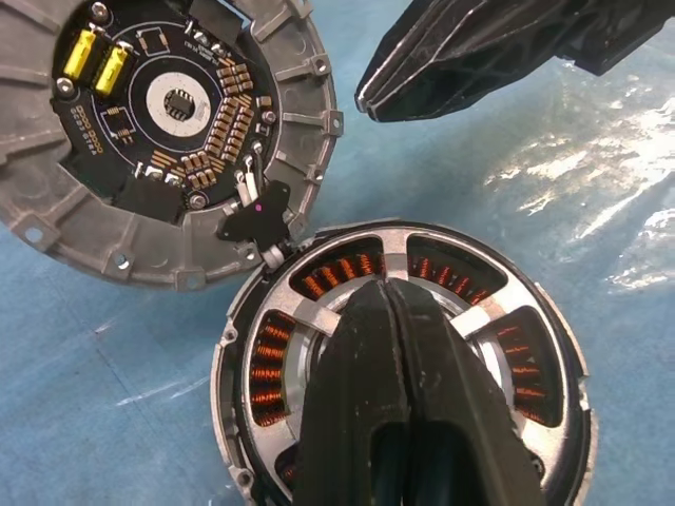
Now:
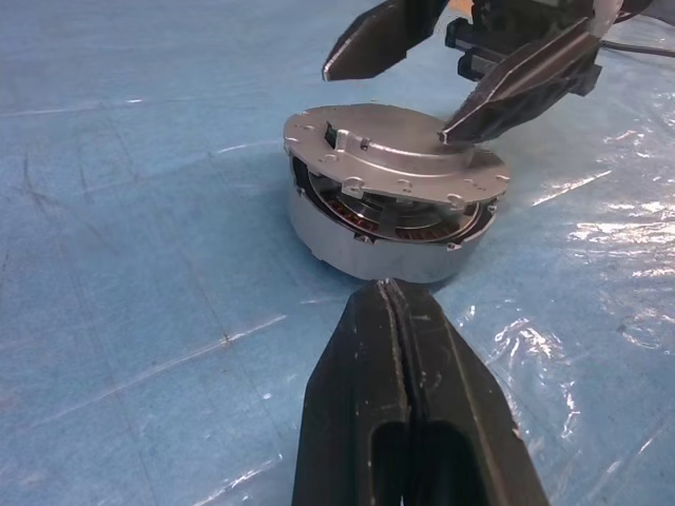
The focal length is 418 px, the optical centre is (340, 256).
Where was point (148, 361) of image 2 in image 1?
out of view
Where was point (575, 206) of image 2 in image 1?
[643, 261]
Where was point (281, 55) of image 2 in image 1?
hidden
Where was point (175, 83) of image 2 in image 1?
hidden
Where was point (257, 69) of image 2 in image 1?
hidden
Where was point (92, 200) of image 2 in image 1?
out of view
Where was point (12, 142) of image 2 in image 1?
out of view
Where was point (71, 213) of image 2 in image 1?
out of view
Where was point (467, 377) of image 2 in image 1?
on the gripper
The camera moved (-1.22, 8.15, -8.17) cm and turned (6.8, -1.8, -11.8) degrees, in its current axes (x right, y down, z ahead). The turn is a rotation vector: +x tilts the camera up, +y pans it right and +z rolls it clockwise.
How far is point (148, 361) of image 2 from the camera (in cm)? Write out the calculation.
Match in image 1: out of view, so can't triangulate
Depth by eye ≈ 14.3 cm
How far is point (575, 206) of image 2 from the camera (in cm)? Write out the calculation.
Match in image 1: (643, 261)
Lens distortion: small
Corrected for the turn = (643, 261) rotated by (-6.8, 1.8, 11.8) degrees = (656, 377)
Shift in y = 377 - 206 = 171 px
Pixels from centre = 377 - 256 = 121 px
Depth = (focal length × move down - pixels from centre × move ahead) / shift = (418 × 8.15 - 121 × (-8.17)) / 171 = (3406.7 - (-988.57)) / 171 = 4395.27 / 171 = 25.7 cm
